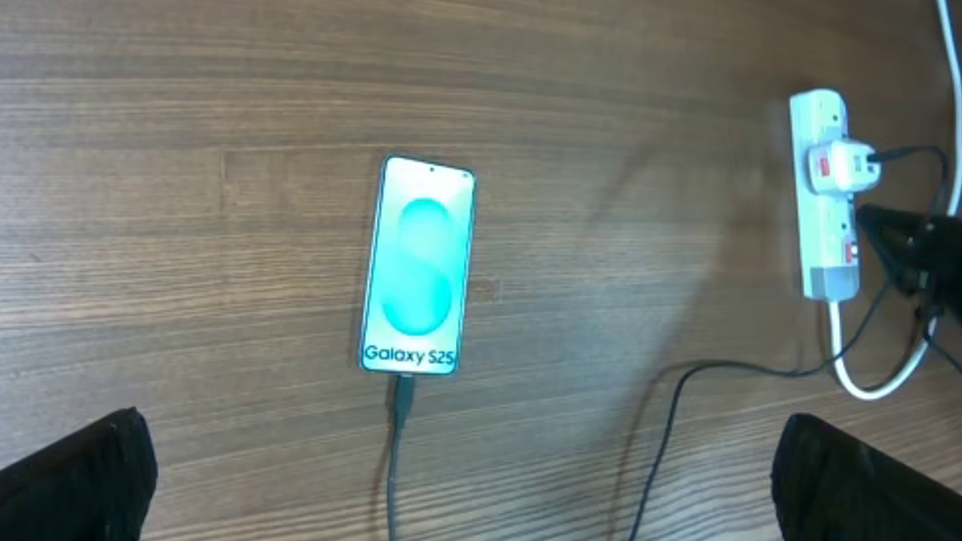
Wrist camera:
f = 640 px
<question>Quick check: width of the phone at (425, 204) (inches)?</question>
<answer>2.7</answer>
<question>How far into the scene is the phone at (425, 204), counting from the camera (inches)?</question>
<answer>17.6</answer>
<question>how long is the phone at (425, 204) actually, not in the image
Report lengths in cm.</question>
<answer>14.3</answer>
